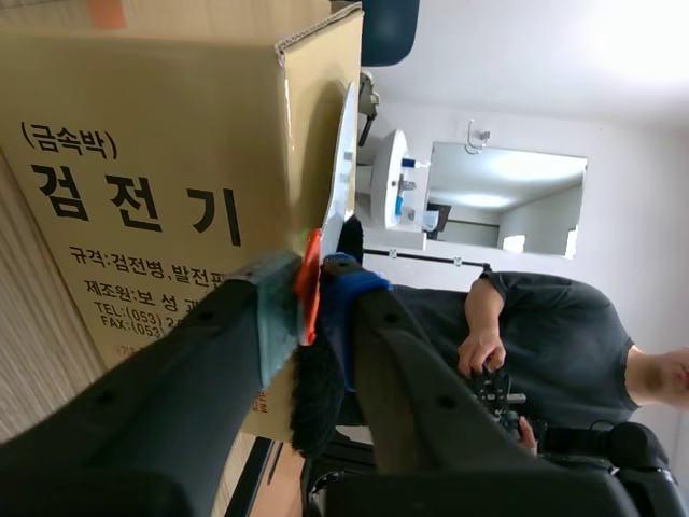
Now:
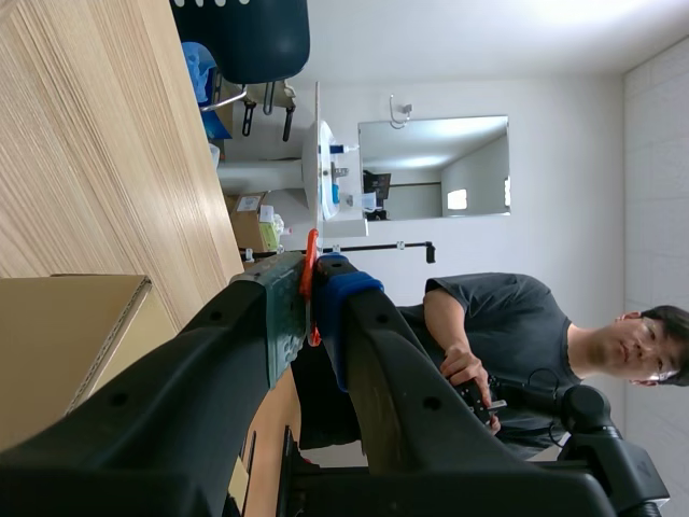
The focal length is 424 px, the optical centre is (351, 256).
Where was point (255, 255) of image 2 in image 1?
hidden
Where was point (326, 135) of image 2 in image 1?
[401, 147]
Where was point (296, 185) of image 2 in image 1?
[363, 190]
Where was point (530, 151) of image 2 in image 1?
[604, 198]
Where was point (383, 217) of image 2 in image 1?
[440, 240]
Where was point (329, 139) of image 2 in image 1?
[403, 152]
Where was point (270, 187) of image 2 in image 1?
hidden
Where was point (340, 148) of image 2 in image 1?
[412, 162]
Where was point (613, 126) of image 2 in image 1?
out of view
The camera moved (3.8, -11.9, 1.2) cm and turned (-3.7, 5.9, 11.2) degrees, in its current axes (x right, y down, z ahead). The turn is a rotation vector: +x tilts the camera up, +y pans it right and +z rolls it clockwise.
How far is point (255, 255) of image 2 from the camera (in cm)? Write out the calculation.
In image 1: hidden, so can't triangulate
Estimated depth ≈ 190.6 cm
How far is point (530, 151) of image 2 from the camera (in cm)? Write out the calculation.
In image 1: (604, 198)
Lens distortion: small
Corrected for the turn = (604, 198) rotated by (3.7, -5.9, -11.2) degrees = (534, 131)
Shift in y = 131 - 151 = -20 px
Pixels from centre = 131 - 256 = -125 px
Depth = (focal length · move down - pixels from centre · move ahead) / shift = (424 · (-11.9) - (-125) · 1.2) / (-20) = (-5045.6 - (-150)) / (-20) = -4895.6 / (-20) = 244.8 cm
